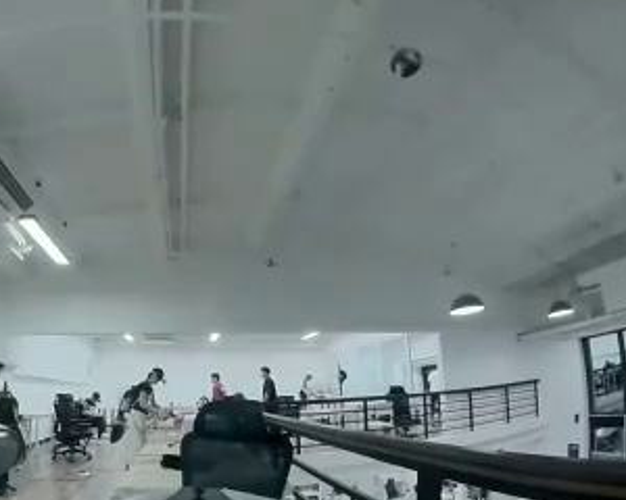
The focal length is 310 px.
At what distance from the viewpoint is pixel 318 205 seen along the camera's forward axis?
164.80 inches

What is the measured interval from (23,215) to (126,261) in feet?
6.809

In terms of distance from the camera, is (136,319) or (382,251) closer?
(136,319)

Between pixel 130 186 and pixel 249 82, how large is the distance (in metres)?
1.685

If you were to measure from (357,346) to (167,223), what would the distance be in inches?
141.54

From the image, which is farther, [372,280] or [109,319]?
[372,280]

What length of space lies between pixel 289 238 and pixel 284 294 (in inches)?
32.26

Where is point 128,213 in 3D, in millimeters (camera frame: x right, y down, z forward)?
(-2183, -549, 3466)

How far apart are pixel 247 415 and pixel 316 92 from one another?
102.85 inches

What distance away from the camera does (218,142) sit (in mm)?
3028

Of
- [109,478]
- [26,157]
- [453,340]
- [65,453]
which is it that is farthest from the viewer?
[453,340]

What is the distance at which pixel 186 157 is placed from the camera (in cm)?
287.4

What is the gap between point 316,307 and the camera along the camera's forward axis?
4.694 meters

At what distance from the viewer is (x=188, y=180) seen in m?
3.364

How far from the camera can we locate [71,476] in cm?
247.8

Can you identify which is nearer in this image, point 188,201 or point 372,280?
point 188,201

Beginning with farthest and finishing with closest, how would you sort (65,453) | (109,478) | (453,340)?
1. (453,340)
2. (65,453)
3. (109,478)

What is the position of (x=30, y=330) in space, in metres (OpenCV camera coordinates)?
(-4.168, 1.001, 3.343)

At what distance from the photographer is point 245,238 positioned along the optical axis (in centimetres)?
466.6

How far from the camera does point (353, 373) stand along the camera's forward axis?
16.920 feet

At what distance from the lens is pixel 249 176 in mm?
3579

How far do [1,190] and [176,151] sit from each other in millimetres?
1598

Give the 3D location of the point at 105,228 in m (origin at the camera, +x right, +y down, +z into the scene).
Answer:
(-2.608, -0.414, 3.542)
